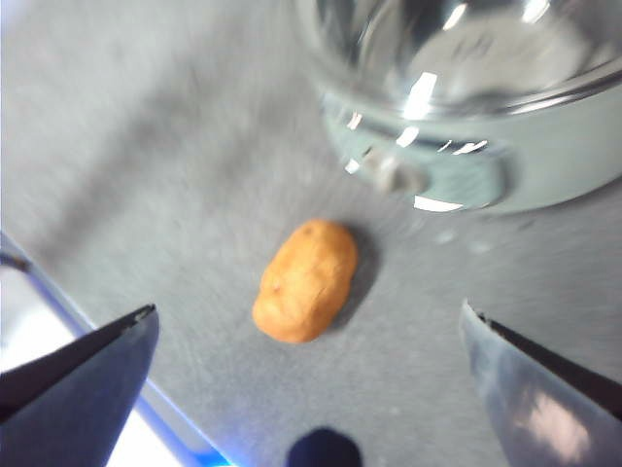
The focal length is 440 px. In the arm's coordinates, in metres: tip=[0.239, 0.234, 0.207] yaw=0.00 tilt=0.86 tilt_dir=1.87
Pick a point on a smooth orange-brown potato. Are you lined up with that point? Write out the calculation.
Smooth orange-brown potato: pixel (305, 281)
Where the gripper would land if lowered vertically: (407, 385)
Offset right in the picture ≈ -0.054 m
Offset up in the picture ≈ 0.060 m
Picture right, in the arm's axes = (cos(yaw), sin(yaw)) = (cos(0.00), sin(0.00)) = (1.000, 0.000)
Picture up, in the arm's axes = (-sin(yaw), cos(yaw)) = (0.000, 1.000)
Move = offset right × picture right + offset up × picture up = -0.054 × (1.000, 0.000) + 0.060 × (0.000, 1.000) = (-0.054, 0.060) m
Goal = tip + move = (0.239, 0.234) + (-0.054, 0.060) = (0.185, 0.294) m
Distance to move = √((-0.054)² + 0.060²) = 0.081 m
Lined up (within 0.02 m)? 0.081 ≥ 0.02, so no
